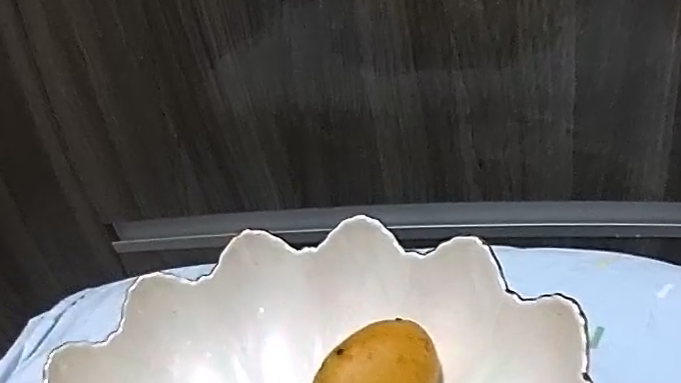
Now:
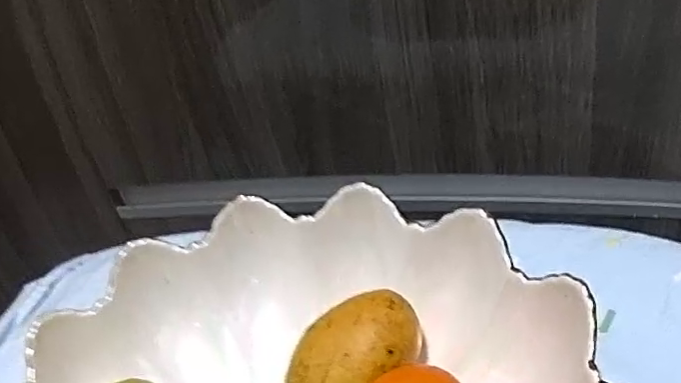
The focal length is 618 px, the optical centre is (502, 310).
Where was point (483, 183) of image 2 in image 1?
[473, 210]
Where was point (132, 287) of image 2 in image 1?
[141, 319]
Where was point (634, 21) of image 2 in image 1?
[612, 49]
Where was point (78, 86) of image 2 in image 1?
[73, 122]
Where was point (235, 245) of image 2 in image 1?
[241, 277]
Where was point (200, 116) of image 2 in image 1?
[194, 151]
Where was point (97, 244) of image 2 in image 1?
[95, 278]
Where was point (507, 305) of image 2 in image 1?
[504, 325]
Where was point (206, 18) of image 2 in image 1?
[199, 55]
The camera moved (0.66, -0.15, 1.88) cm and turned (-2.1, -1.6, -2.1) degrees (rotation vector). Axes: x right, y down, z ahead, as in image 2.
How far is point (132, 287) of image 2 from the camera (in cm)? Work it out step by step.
In image 1: (141, 319)
Lens distortion: too large to triangulate
Estimated depth ≈ 27.1 cm
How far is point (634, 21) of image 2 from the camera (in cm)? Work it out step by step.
In image 1: (612, 49)
Lens distortion: too large to triangulate
Estimated depth ≈ 38.7 cm
